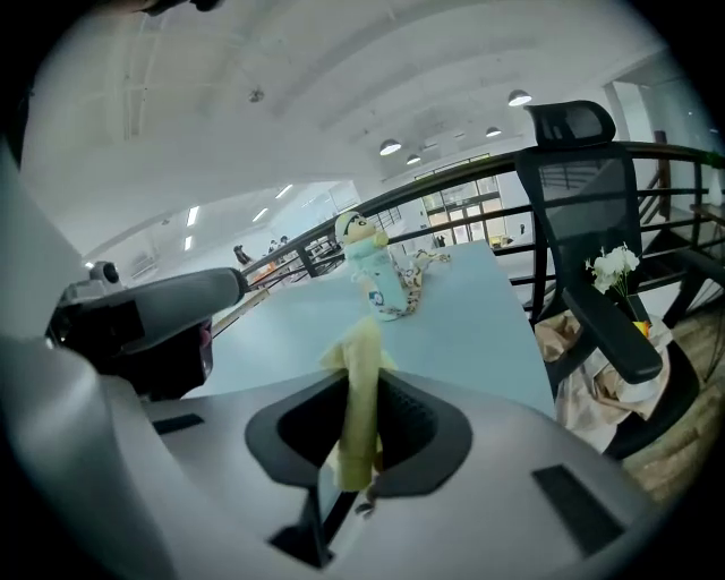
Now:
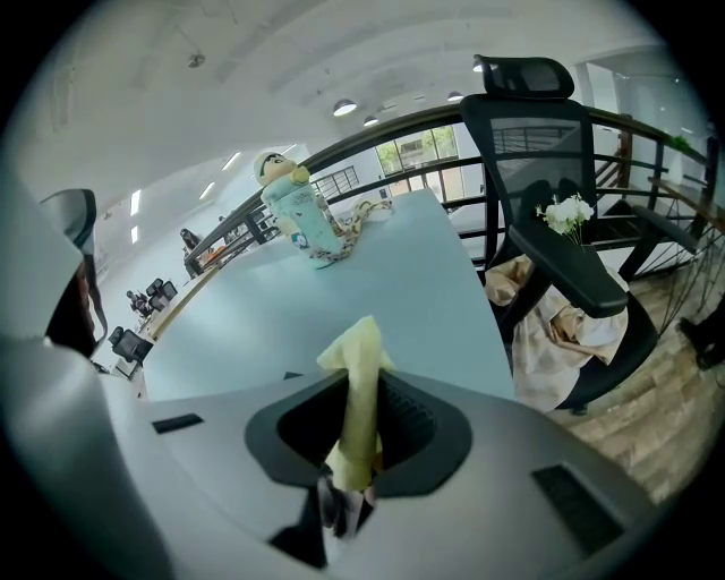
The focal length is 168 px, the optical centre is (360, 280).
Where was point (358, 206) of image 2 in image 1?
[415, 256]
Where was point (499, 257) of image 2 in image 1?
[548, 311]
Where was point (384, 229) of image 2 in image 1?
[445, 283]
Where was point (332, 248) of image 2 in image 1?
[402, 305]
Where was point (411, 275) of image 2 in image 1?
[480, 343]
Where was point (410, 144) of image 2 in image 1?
hidden
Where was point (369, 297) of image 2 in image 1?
[442, 361]
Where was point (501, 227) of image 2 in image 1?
[549, 274]
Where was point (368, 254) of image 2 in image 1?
[435, 313]
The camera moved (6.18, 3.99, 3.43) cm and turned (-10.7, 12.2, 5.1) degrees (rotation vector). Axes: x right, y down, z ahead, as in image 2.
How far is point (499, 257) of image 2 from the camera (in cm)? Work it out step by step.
Same point in image 1: (548, 311)
Lens distortion: too large to triangulate
Estimated depth ≈ 46.9 cm
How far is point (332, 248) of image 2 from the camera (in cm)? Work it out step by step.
Same point in image 1: (402, 305)
Lens distortion: small
Without the rotation = (402, 305) rotated by (10.7, -12.2, -5.1) degrees = (366, 271)
Parallax in x = 366 − 332 = 34 px
Pixels from centre = 366 − 360 = 6 px
Depth = (focal length × move right − pixels from centre × move ahead) / parallax = (168 × 6.18 − 6 × 3.43) / 34 = (1038.24 − 20.58) / 34 = 1017.66 / 34 = 29.9 cm
